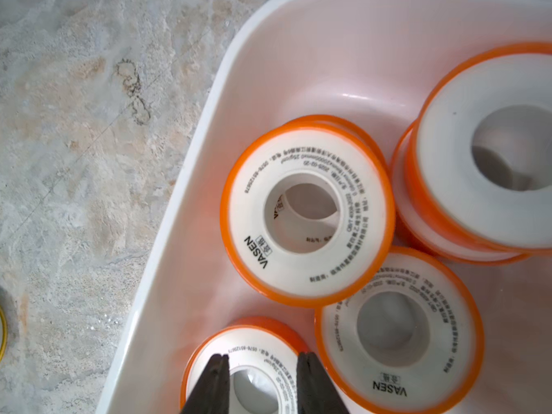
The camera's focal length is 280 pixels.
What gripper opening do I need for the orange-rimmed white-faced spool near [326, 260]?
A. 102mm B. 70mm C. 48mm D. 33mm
B
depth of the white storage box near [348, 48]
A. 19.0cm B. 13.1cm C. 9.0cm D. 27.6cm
B
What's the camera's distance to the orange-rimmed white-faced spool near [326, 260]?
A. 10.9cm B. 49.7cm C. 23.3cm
A
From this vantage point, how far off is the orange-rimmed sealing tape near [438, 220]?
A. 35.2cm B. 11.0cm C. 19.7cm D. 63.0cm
B
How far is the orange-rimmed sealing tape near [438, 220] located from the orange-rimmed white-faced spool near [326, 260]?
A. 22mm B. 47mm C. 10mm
B
